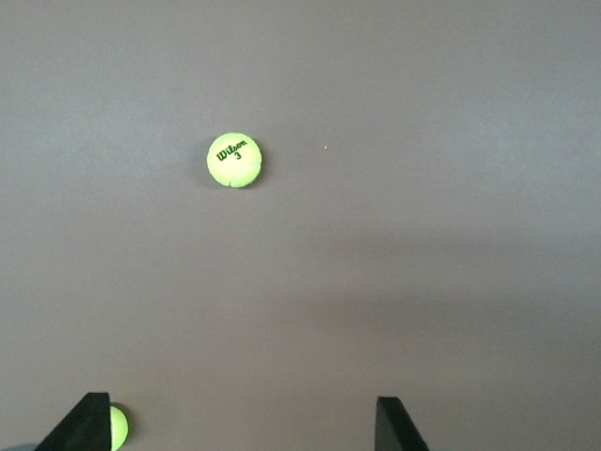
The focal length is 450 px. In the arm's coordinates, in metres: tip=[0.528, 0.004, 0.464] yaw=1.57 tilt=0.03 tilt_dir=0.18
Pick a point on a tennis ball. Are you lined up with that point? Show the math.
Tennis ball: at (234, 158)
Going straight down, the gripper lands at: (263, 258)
Gap right in the image ≈ -0.033 m
Gap up in the image ≈ 0.131 m
Image right, in the arm's axes = (cos(yaw), sin(yaw)) = (cos(1.57), sin(1.57)) = (0.001, 1.000)
Image up, in the arm's axes = (-sin(yaw), cos(yaw)) = (-1.000, 0.001)
Move = gap right · image right + gap up · image up = -0.033 · (0.001, 1.000) + 0.131 · (-1.000, 0.001) = (-0.131, -0.033) m
Goal = tip + move = (0.528, 0.004) + (-0.131, -0.033) = (0.397, -0.029) m
Length of the move = √((-0.131)² + (-0.033)²) = 0.135 m
Lined up (within 0.02 m)? 0.135 ≥ 0.02, so no
